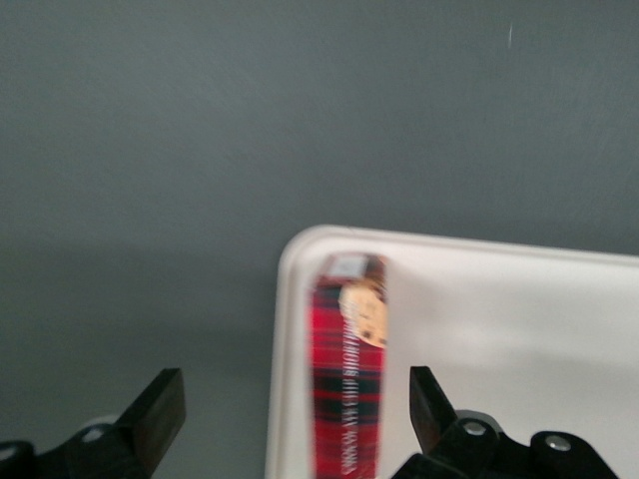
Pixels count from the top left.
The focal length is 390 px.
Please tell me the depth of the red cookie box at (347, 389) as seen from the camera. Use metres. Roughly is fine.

The depth is 0.17 metres.

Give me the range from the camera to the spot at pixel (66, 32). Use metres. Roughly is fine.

The camera is 0.23 metres from the spot at pixel (66, 32).

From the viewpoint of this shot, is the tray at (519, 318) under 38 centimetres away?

Yes

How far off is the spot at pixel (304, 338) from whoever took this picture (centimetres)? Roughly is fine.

It's about 25 centimetres away.

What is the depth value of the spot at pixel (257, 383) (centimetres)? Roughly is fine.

I'd estimate 26 centimetres.

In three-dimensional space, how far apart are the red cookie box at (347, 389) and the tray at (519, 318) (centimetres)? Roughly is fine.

13 centimetres

